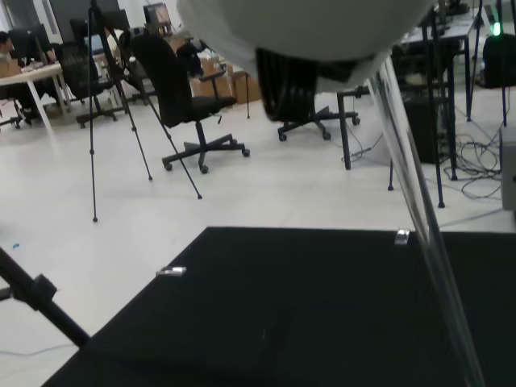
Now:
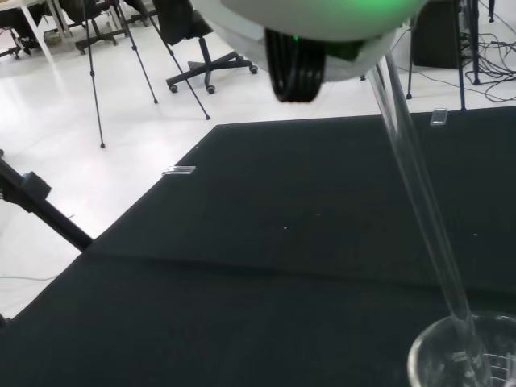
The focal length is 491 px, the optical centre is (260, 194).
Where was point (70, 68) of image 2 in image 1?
[69, 141]
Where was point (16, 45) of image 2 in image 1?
[18, 115]
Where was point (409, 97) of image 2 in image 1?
[390, 188]
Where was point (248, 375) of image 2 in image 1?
out of view
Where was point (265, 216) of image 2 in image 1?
[246, 323]
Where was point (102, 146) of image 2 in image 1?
[95, 220]
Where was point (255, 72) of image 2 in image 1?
[247, 155]
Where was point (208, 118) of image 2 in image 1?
[200, 197]
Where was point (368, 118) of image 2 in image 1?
[341, 232]
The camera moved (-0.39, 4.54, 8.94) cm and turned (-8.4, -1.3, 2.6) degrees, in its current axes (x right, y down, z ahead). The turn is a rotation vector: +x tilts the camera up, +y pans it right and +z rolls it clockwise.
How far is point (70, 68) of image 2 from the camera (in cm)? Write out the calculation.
Match in image 1: (69, 141)
Lens distortion: small
With the camera's turn undone = (69, 141) rotated by (8.4, 1.3, -2.6) degrees = (73, 76)
Parallax in y = 76 - 68 = 8 px, too small to triangulate
Depth by eye ≈ 493.9 cm
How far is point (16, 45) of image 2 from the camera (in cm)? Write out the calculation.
Match in image 1: (18, 115)
Lens distortion: small
With the camera's turn undone = (18, 115) rotated by (8.4, 1.3, -2.6) degrees = (19, 51)
Parallax in y = 51 - 45 = 6 px, too small to triangulate
Depth by eye ≈ 646.9 cm
